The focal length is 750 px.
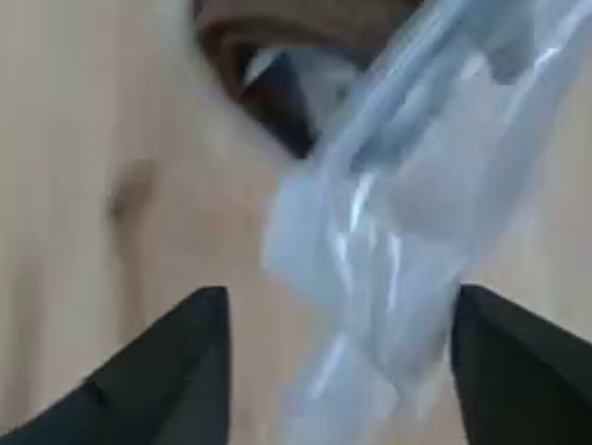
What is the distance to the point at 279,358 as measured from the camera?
26.4cm

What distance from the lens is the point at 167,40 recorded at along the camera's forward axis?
300mm

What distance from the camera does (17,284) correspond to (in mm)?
243

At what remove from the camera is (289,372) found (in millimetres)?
264

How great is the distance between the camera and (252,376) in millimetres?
258

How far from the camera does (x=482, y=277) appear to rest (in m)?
0.31

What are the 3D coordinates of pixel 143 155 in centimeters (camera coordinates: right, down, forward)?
(-5.7, -2.5, 27.7)

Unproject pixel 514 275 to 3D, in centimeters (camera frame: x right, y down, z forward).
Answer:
(9.0, 2.2, 31.3)

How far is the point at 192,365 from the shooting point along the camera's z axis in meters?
0.08

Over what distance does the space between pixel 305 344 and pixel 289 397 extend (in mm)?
20

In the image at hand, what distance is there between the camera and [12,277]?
0.24 metres

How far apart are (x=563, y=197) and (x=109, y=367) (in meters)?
0.30

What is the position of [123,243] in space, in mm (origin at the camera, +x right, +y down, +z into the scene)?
(-61, 7, 260)

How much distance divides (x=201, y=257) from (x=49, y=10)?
115 mm

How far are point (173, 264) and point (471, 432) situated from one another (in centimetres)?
17.7

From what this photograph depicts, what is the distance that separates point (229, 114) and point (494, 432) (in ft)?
0.73

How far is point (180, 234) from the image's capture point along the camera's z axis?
0.27m
